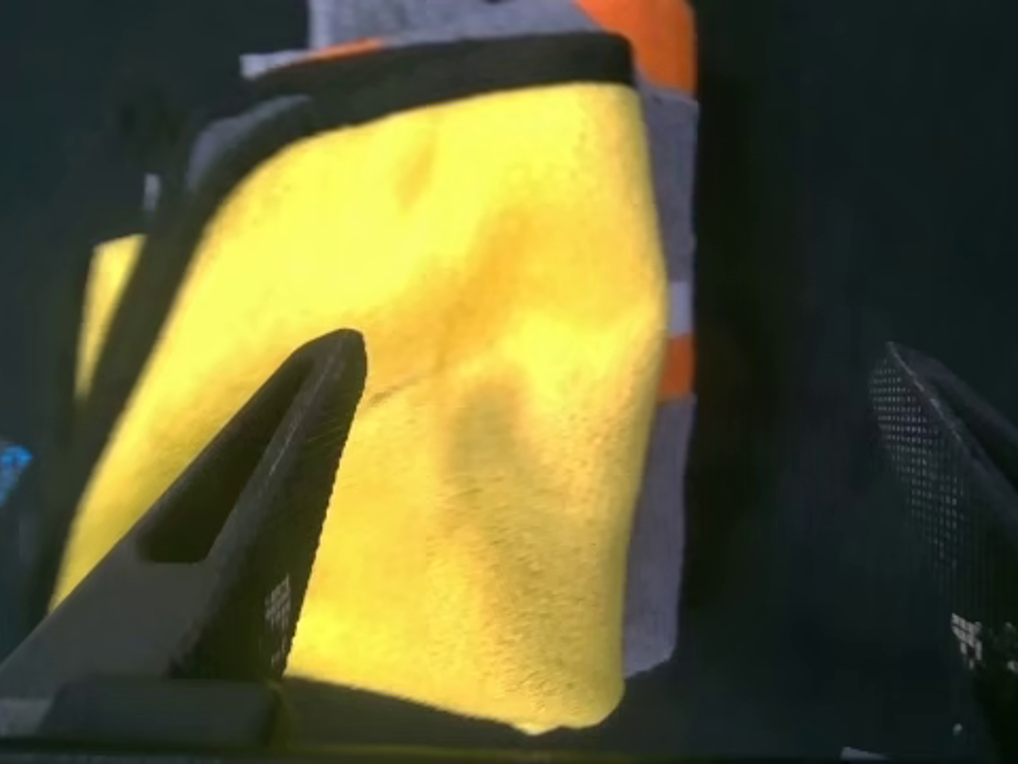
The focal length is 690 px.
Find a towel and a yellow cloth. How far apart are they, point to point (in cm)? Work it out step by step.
Towel: at (346, 30), depth: about 21.3 cm
Yellow cloth: at (442, 230), depth: about 14.8 cm
Difference in the image plane: about 8.8 cm
Depth difference = 21.3 - 14.8 = 6.5 cm
Straight-line distance = sqrt(difference in the image plane^2 + depth difference^2) = sqrt(8.8^2 + 6.5^2) = 10.9 cm
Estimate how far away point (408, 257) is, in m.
0.149
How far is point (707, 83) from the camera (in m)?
0.209
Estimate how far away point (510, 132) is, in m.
0.146
